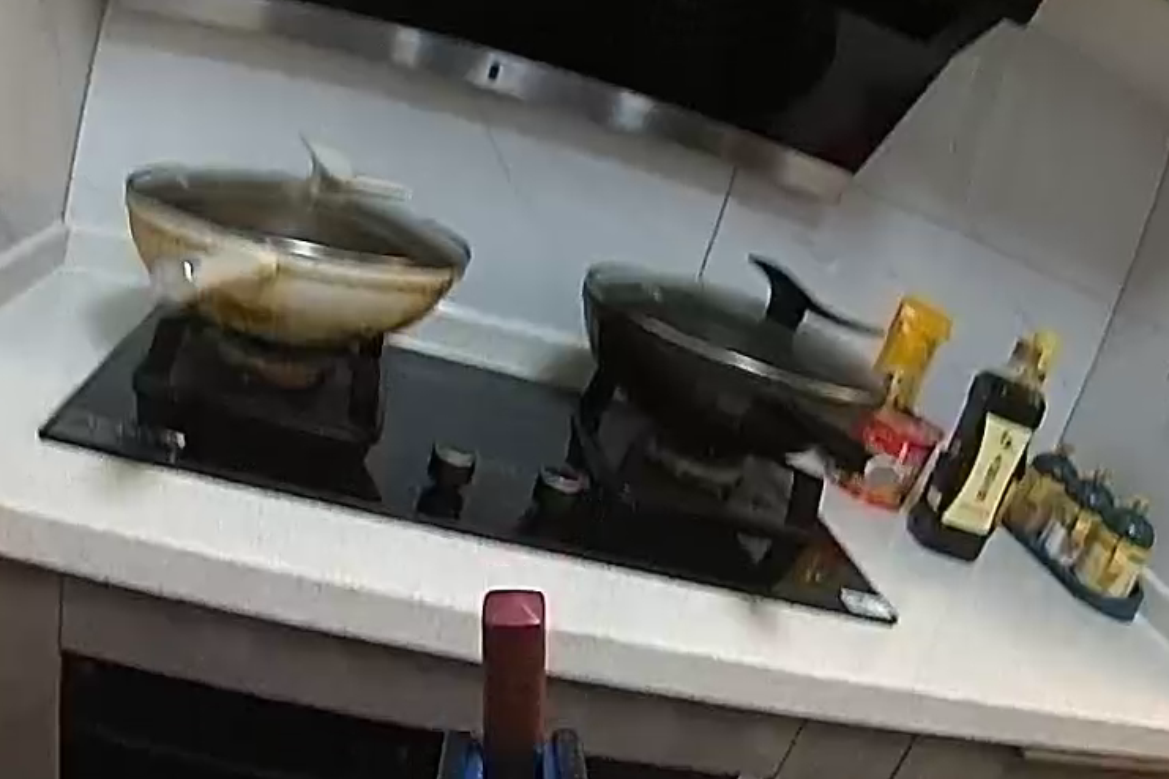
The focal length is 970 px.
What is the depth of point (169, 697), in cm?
68.7
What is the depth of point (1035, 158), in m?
1.131
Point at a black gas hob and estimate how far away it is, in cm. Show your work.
Pixel: (390, 431)
Endpoints: (102, 365), (819, 518)
Apparent size = sqrt((819 - 102)**2 + (518 - 365)**2) = 733 px
Actual size ~ 69.7 cm
Depth = focal length * actual size / apparent size = 970 * 69.7 / 733 = 92.2 cm
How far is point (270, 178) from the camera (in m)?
0.808
